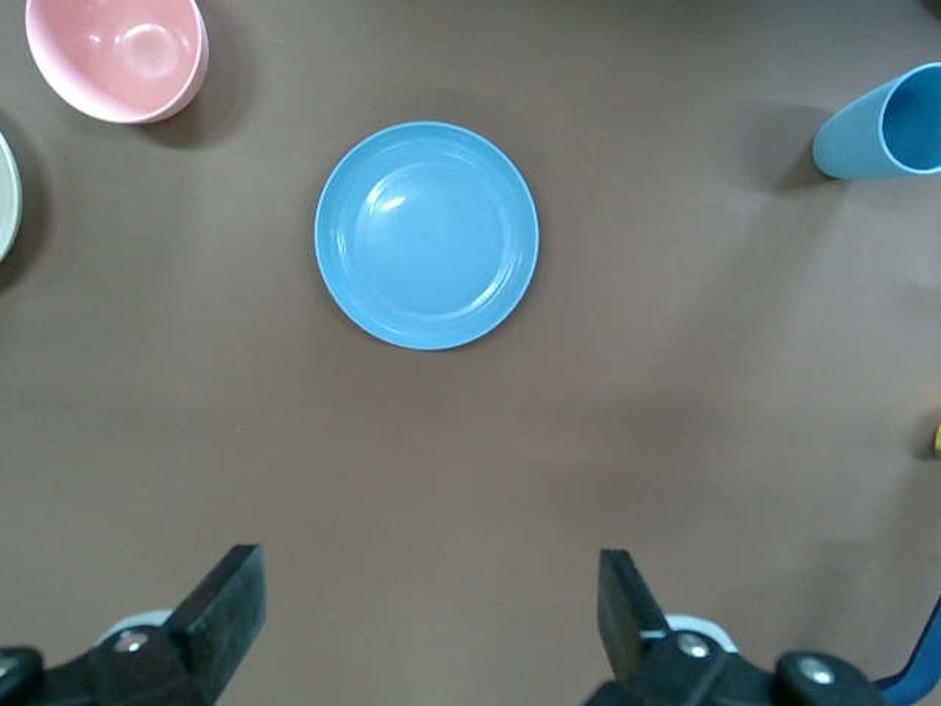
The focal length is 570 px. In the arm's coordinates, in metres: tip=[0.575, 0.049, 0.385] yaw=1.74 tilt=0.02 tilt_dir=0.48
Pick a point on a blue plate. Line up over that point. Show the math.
Blue plate: pixel (427, 224)
Going straight down, the gripper lands at: (456, 363)
Error right in the image ~ -0.025 m
Error up in the image ~ 0.129 m
Image right, in the arm's axes = (cos(yaw), sin(yaw)) = (cos(1.74), sin(1.74)) = (-0.168, 0.986)
Image up, in the arm's axes = (-sin(yaw), cos(yaw)) = (-0.986, -0.168)
Move = error right * image right + error up * image up = -0.025 * (-0.168, 0.986) + 0.129 * (-0.986, -0.168) = (-0.123, -0.046) m
Target = tip + move = (0.575, 0.049) + (-0.123, -0.046) = (0.452, 0.003) m
Length of the move = sqrt((-0.123)**2 + (-0.046)**2) = 0.131 m
Lined up before moving (within 0.02 m)? 0.131 >= 0.02, so no
